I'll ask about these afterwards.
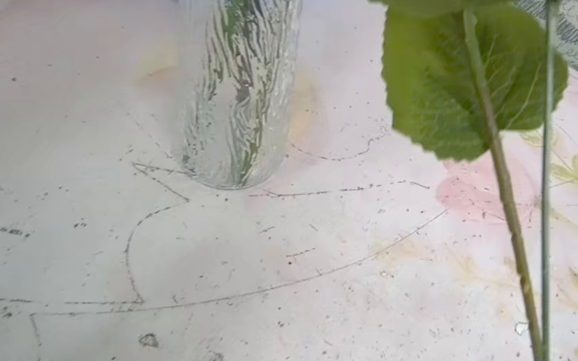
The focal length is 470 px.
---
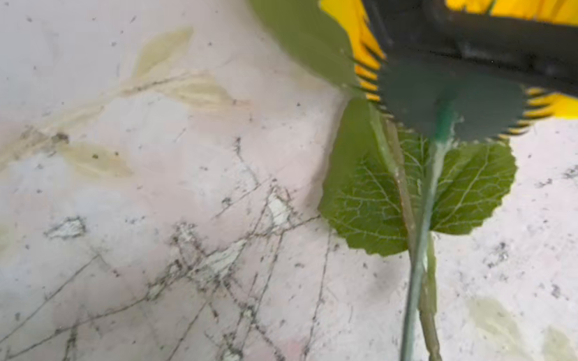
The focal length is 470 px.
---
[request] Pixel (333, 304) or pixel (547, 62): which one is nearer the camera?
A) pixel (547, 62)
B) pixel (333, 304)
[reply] A
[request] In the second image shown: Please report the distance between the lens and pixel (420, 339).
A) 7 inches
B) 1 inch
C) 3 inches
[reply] A
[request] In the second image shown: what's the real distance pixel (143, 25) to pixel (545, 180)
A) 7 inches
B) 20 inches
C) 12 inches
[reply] A
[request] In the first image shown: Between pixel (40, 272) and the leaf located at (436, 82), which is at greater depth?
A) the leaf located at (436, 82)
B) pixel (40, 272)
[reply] B
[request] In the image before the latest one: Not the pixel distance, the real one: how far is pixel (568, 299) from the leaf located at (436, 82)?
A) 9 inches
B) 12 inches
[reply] B
